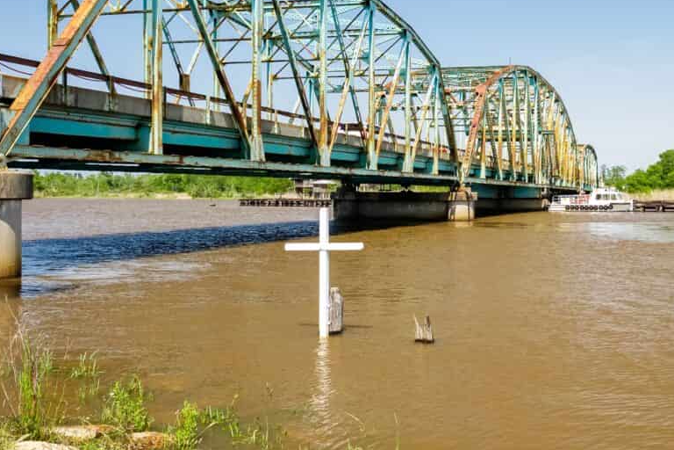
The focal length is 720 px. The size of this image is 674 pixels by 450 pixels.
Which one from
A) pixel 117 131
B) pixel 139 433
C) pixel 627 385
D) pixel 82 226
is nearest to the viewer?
pixel 139 433

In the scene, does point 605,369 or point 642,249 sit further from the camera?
point 642,249

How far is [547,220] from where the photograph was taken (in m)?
69.1

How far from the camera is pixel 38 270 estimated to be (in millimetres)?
24121

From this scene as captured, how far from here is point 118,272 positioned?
78.9ft

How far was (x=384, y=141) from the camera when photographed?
51271 mm

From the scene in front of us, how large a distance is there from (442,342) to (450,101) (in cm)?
6639

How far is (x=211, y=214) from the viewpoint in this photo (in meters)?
80.5

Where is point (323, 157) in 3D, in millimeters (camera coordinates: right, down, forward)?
(-576, -3419, 36796)

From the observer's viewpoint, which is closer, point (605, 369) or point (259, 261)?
point (605, 369)

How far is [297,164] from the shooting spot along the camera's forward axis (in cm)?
3537

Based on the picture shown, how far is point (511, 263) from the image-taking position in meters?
28.0

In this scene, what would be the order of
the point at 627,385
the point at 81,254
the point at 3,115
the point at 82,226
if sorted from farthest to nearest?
1. the point at 82,226
2. the point at 81,254
3. the point at 3,115
4. the point at 627,385

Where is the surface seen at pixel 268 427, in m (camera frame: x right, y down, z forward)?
(-0.72, 2.27, 8.36)

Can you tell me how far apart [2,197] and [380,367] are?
11256 millimetres

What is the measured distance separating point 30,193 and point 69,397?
10521 mm

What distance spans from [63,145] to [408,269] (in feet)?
43.6

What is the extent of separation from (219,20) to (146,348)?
98.0 feet

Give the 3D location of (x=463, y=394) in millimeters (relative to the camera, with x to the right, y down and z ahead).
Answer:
(1730, 2287, 9623)

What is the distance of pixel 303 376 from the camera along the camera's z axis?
1063cm

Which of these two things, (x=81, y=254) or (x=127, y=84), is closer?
(x=127, y=84)

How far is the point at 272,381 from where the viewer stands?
10355 millimetres

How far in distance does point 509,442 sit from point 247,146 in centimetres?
2380
